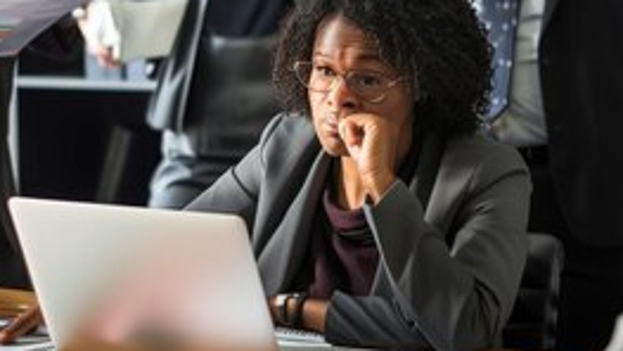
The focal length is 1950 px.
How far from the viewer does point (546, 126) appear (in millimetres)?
3803

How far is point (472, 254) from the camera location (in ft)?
8.93

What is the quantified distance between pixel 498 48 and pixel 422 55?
3.10 feet

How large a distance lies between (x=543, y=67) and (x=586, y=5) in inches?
5.7

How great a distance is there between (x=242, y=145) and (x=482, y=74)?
1.67 meters

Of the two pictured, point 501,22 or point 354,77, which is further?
point 501,22

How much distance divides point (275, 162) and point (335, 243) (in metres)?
0.17

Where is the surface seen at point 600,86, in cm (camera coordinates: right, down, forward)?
(56, -17, 378)

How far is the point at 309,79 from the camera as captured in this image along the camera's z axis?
3.03 metres

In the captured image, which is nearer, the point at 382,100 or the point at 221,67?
the point at 382,100

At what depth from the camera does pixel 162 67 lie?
15.5 ft

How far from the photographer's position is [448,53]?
2926mm

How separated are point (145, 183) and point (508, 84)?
176 centimetres

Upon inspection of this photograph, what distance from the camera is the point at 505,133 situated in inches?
151

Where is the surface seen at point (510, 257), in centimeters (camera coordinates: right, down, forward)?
(28, 11, 274)

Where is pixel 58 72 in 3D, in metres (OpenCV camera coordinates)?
(-0.70, -0.28, 5.37)

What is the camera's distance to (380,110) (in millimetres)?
2888

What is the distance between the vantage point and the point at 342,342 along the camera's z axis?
266 centimetres

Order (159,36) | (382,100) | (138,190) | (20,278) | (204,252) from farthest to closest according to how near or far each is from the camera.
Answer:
(138,190) → (159,36) → (20,278) → (382,100) → (204,252)

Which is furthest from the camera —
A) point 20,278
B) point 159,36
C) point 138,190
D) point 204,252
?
point 138,190

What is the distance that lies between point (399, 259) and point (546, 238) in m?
0.43

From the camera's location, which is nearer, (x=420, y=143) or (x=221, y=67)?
(x=420, y=143)

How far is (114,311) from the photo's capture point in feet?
8.21
